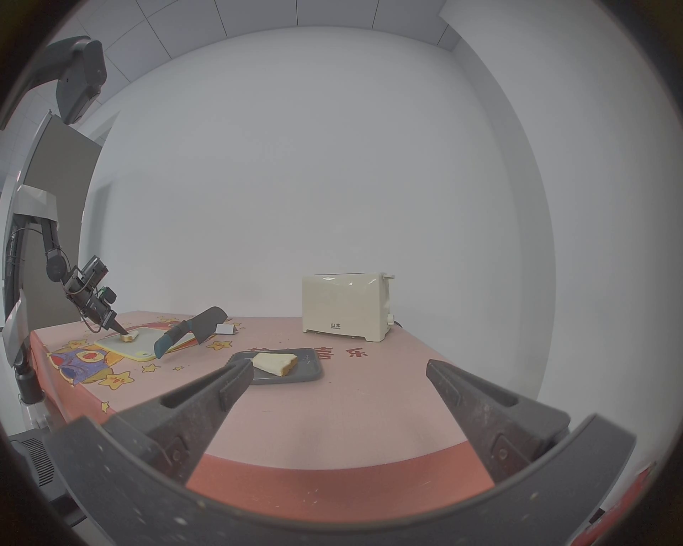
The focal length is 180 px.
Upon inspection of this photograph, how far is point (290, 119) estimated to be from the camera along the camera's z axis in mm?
707

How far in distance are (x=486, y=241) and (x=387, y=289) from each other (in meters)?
0.70

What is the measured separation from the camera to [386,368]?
11.33 inches

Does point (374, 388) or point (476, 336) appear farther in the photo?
point (476, 336)

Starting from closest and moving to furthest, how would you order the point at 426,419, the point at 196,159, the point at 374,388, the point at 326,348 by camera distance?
the point at 426,419 < the point at 374,388 < the point at 326,348 < the point at 196,159

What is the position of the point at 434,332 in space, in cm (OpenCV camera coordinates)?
(42.1, 26.0, 74.2)

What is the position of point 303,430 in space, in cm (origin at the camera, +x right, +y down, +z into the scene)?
(-3.7, 16.3, 15.4)

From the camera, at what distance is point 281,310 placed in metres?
0.69

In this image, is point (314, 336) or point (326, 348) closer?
point (326, 348)

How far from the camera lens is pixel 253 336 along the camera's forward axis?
45.1 centimetres

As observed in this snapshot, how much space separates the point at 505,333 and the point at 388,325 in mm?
877

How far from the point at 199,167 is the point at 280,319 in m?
0.81

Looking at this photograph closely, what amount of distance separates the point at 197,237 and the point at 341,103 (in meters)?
0.94

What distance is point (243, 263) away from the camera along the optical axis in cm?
68.7

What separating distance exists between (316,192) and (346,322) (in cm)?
53.4

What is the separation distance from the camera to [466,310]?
0.76m

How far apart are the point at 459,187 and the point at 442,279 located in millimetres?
470

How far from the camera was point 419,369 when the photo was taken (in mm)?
274

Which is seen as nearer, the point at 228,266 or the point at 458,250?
the point at 228,266

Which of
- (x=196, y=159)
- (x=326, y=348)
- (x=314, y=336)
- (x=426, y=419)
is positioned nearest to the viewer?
(x=426, y=419)

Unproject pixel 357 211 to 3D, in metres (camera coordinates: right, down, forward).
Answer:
(0.073, -0.250, 0.721)

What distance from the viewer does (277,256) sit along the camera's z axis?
0.70 m

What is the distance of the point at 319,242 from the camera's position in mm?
709
